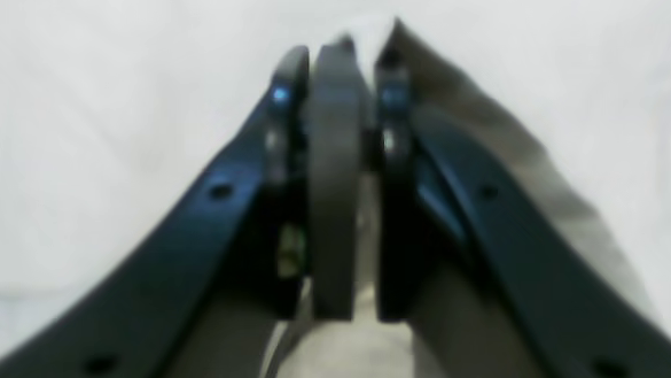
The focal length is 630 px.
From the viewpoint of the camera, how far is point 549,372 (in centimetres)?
5.9

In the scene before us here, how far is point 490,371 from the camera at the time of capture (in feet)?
0.242

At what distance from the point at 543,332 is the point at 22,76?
281 mm

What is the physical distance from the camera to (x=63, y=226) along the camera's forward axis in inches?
10.56

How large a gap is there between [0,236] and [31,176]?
0.093 ft

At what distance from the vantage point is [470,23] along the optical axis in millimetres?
227

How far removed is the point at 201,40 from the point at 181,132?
1.54 inches

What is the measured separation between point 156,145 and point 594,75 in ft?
0.561

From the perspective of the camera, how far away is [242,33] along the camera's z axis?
0.254 m

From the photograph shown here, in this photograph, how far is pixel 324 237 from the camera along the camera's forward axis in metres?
0.092

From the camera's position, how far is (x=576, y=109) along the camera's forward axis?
0.213 metres

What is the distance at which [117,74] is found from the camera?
0.884 ft

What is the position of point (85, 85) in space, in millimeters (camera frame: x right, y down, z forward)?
(-108, -45, 273)

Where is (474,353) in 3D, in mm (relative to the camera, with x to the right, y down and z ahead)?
(17, 20, 78)

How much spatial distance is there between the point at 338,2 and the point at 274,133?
6.44 inches

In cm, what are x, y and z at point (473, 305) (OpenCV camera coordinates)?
(1.7, 1.4, 7.7)

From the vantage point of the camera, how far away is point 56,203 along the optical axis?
0.271 m

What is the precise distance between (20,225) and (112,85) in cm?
7.2
